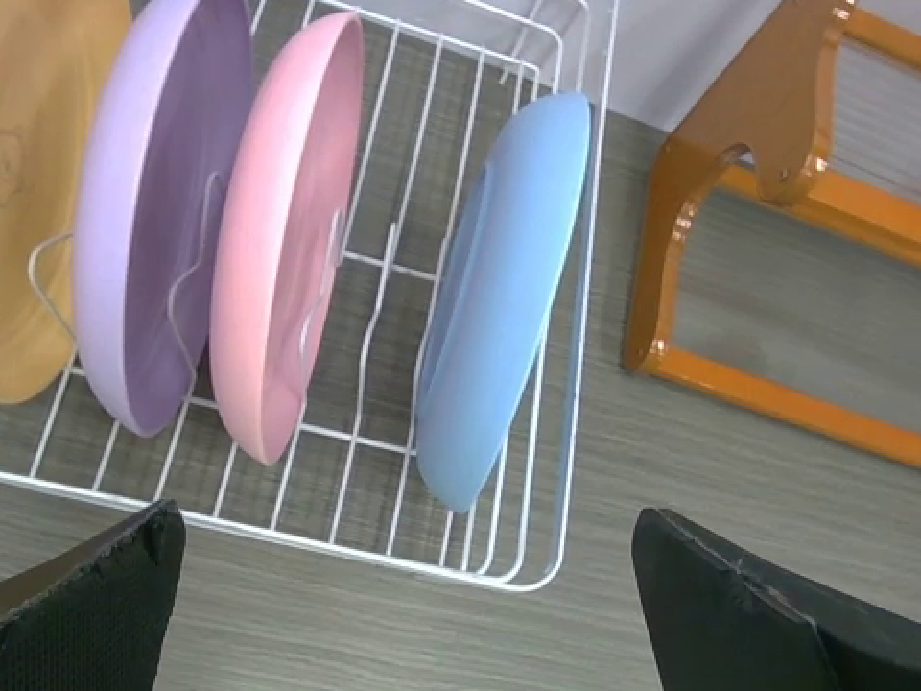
how far r the fingers from the orange-yellow plate located at (18, 37)
I need it in centimetres. Number only.
Answer: 27.9
Sideways, where's the light blue plate located at (513, 238) compared to the fingertips in centimetres?
Answer: 3.4 to the right
Along the viewing direction, how far away is the pink plate located at (290, 185) in centimetres? Number only.
Answer: 24.7
What's the lateral misalignment of the pink plate located at (290, 185) relative to the jaws in centimetres?
Answer: 4.2 to the left
